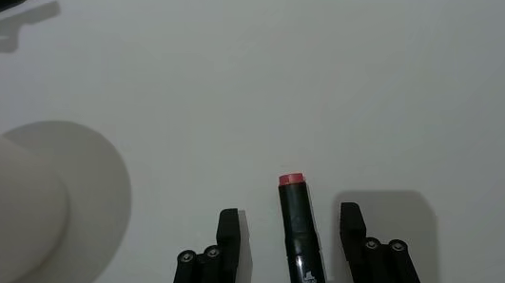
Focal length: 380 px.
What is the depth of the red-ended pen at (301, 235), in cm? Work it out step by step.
True size ≈ 1.5 cm
Edge pixels: (285, 238), (317, 234)
Size in the image = sqrt((317 - 285)^2 + (238 - 234)^2) = 32 px
Distance from the camera = focal length * true size / size in the image = 380 * 1.5 / 32 = 17.8 cm
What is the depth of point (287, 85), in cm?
22.0
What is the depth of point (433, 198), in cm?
19.8
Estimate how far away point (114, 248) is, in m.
0.18
